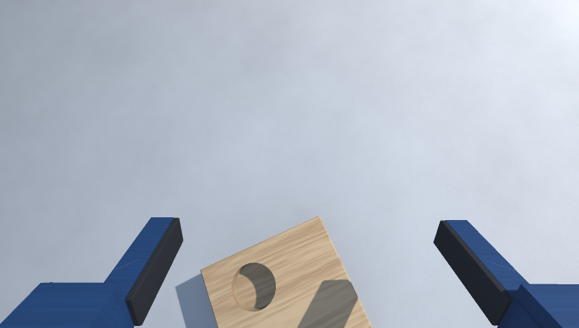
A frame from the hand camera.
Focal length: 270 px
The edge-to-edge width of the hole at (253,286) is 2.1 centimeters.
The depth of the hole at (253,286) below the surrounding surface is 0.9 centimeters.
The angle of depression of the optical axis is 71 deg.
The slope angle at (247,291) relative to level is 0 deg.
